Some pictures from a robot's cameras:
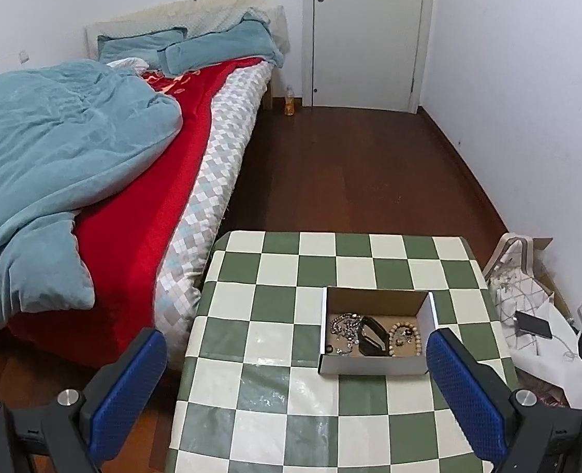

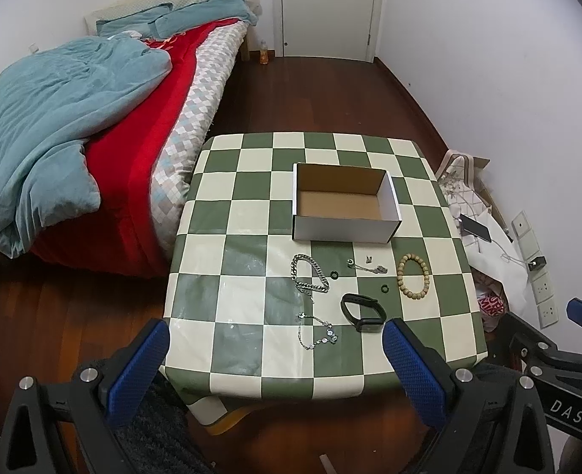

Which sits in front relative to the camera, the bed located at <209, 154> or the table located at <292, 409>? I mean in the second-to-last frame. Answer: The table
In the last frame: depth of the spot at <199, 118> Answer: Around 0.654m
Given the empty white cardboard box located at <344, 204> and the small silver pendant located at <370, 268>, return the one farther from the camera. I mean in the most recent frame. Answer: The empty white cardboard box
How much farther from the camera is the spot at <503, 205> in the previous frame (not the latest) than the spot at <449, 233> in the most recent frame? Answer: 0.761m
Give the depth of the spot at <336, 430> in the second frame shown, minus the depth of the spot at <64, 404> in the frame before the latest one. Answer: 0.546m
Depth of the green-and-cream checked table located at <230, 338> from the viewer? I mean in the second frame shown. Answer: Around 0.352m
